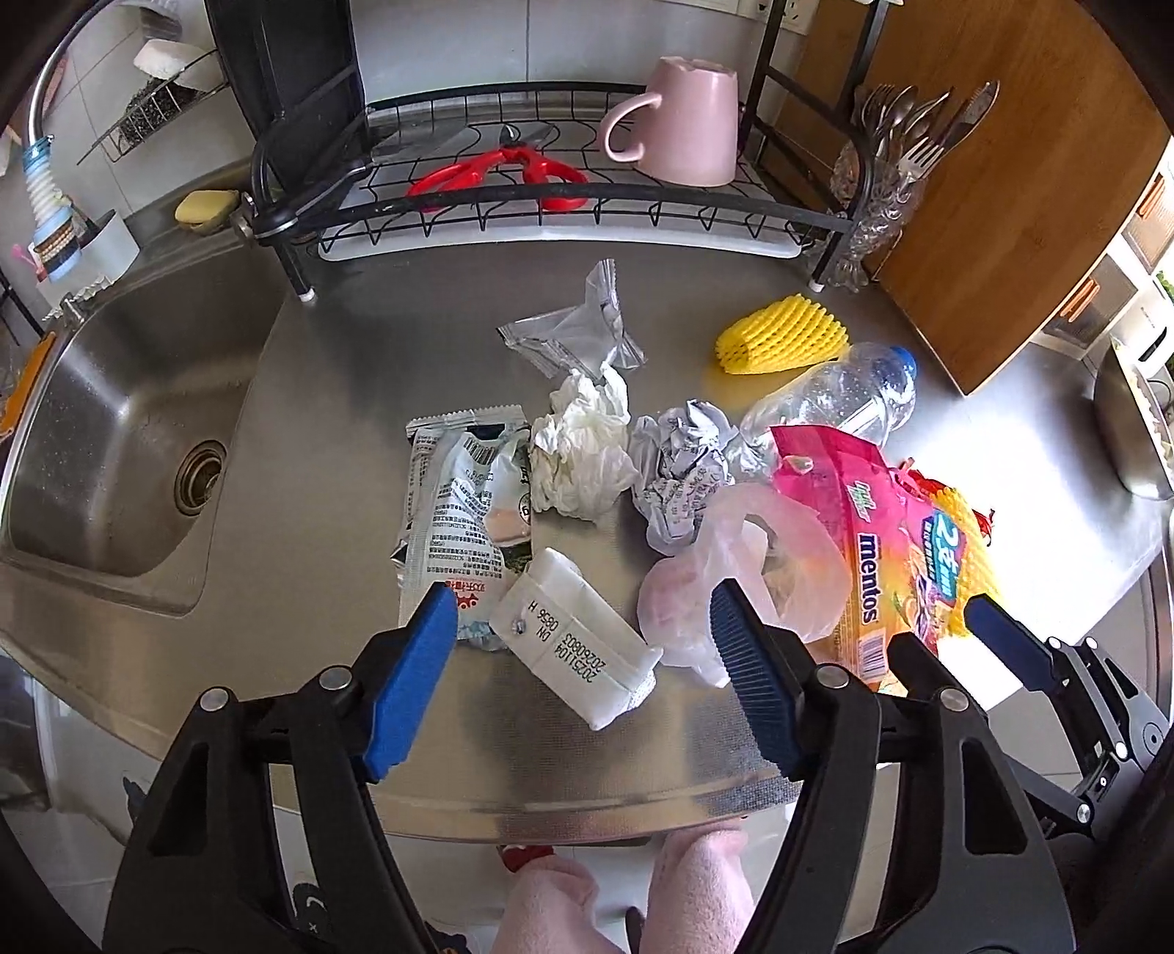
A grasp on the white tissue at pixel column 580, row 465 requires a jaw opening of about 0.043m.
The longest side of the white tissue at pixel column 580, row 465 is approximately 0.068m.
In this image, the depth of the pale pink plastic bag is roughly 0.154m.
